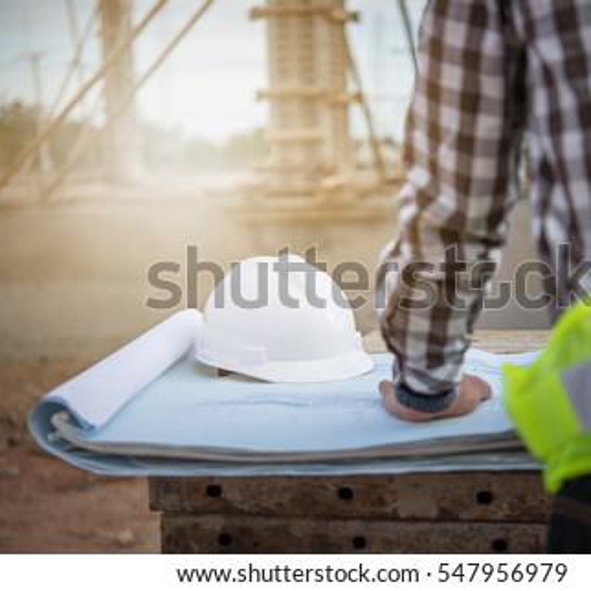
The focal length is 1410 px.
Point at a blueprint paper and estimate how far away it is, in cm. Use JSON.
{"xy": [257, 417], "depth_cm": 195.4}
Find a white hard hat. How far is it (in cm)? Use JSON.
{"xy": [281, 323], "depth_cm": 225.7}
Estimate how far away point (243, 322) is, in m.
2.266
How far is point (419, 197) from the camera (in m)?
1.554
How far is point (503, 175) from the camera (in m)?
1.512
